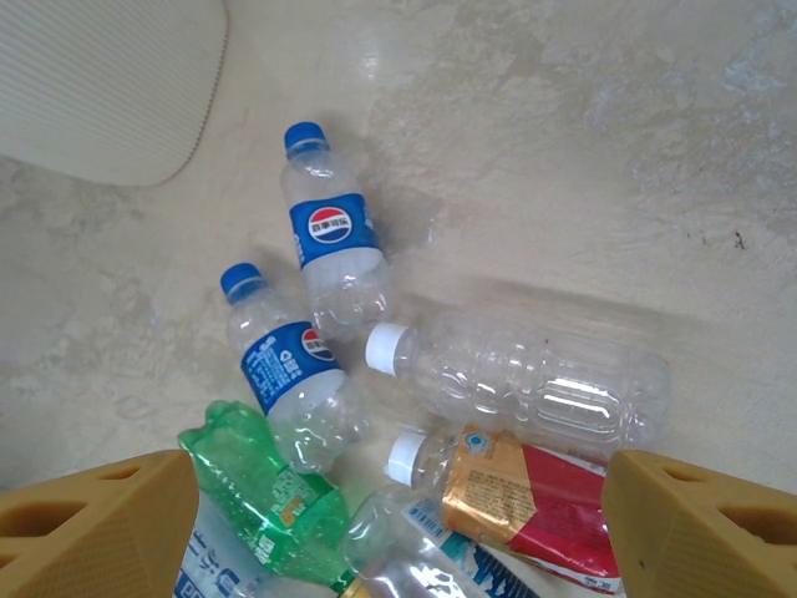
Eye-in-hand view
Give the vector from the gripper fingertips to the gold-orange label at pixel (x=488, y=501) in cm, in the camera frame with x right, y down, z forward.
(4.7, 7.0, 15.4)
